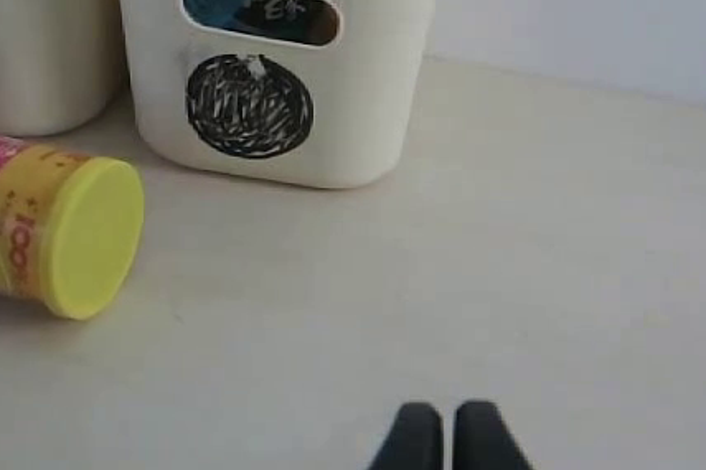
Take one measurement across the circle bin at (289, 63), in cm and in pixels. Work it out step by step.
Actual size ≈ 15.9 cm
Opposite edges: (126, 34), (426, 34)
Size in the image = 426 - 126 = 300 px
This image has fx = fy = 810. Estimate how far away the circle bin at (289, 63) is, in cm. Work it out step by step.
Depth = focal length * actual size / size in the image = 810 * 15.9 / 300 = 42.9 cm
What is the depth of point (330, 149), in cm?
46.1
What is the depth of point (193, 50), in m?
0.423
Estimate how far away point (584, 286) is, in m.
0.455
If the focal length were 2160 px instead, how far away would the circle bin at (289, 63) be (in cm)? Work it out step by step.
Depth = focal length * actual size / size in the image = 2160 * 15.9 / 300 = 114.5 cm
